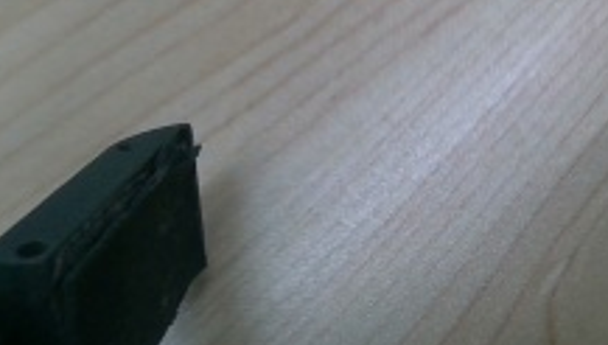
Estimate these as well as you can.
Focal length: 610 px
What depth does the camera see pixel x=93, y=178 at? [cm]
That's 7.5cm.
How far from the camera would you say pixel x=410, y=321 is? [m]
About 0.097m from the camera.
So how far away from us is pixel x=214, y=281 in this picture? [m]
The depth is 0.102m.
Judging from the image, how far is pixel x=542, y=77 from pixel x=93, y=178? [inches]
Estimated: 3.0in.
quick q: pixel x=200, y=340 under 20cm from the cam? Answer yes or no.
Yes
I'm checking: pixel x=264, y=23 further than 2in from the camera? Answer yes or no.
Yes
